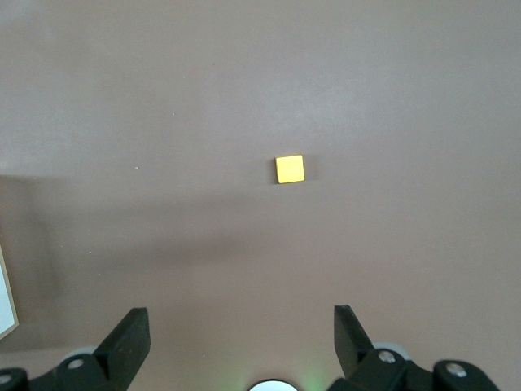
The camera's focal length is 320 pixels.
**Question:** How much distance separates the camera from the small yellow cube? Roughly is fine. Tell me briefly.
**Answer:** Estimated at 63cm.

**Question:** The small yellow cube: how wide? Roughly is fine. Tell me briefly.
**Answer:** Approximately 5cm.

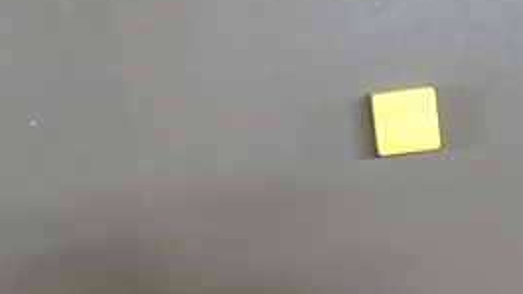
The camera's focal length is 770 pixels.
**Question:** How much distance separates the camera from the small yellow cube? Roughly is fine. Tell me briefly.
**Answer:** Estimated at 63cm.

